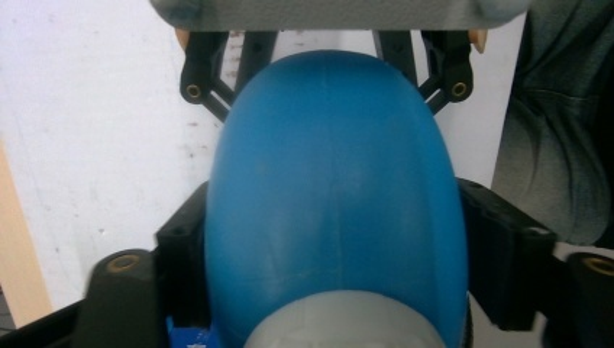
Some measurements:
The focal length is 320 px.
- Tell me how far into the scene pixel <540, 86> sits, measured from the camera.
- 397 millimeters
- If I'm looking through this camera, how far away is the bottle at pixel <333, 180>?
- 65 millimeters
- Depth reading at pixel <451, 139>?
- 290 millimeters
